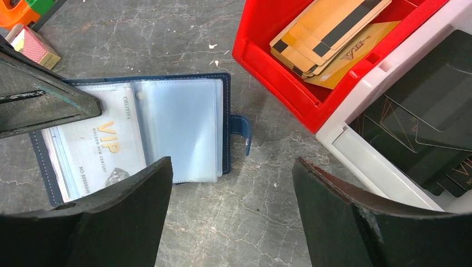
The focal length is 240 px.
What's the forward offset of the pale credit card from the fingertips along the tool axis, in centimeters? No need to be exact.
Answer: Around 3 cm to go.
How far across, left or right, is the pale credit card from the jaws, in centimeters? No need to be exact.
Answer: Roughly 11 cm left.
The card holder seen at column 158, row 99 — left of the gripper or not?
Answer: Yes.
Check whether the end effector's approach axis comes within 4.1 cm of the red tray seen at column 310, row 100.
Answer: No.
